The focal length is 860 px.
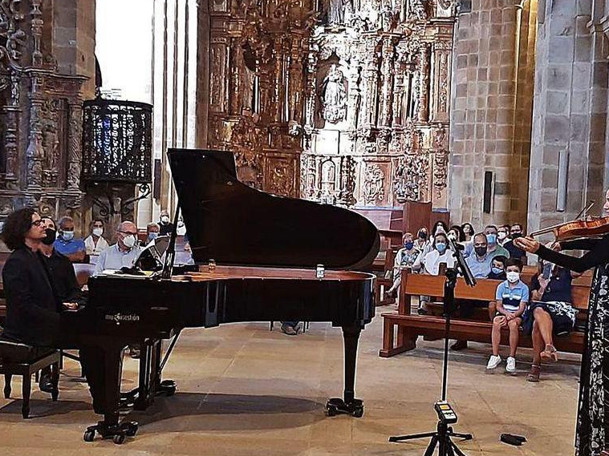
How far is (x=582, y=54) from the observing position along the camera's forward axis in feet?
40.5

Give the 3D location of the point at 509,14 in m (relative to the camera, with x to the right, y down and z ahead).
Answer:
(3.97, -4.15, 16.71)

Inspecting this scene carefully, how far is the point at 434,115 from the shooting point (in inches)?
853

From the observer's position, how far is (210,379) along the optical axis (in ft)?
23.8

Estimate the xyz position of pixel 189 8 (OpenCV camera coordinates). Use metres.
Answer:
(-2.80, -5.38, 21.21)

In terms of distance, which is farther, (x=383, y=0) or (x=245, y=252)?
(x=383, y=0)

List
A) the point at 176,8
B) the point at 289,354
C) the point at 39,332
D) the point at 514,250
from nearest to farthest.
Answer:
the point at 39,332 < the point at 289,354 < the point at 514,250 < the point at 176,8

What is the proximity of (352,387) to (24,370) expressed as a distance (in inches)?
88.6

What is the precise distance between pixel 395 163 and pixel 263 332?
42.7ft

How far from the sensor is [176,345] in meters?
8.87

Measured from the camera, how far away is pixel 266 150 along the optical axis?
76.9ft

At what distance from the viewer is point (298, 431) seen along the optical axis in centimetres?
569

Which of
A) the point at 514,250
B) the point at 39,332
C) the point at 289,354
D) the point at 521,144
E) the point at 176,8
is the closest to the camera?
the point at 39,332

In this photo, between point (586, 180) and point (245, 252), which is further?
point (586, 180)

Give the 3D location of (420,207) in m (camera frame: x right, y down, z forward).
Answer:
(2.51, -0.44, 18.75)

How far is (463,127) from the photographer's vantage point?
17822 mm

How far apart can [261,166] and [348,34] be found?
425 centimetres

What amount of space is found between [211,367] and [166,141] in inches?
484

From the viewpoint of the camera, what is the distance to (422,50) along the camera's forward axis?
22.1m

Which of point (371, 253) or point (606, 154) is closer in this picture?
point (371, 253)

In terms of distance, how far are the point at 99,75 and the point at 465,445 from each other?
14.9 m

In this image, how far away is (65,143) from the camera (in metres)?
12.1

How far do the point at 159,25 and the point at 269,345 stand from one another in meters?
11.6
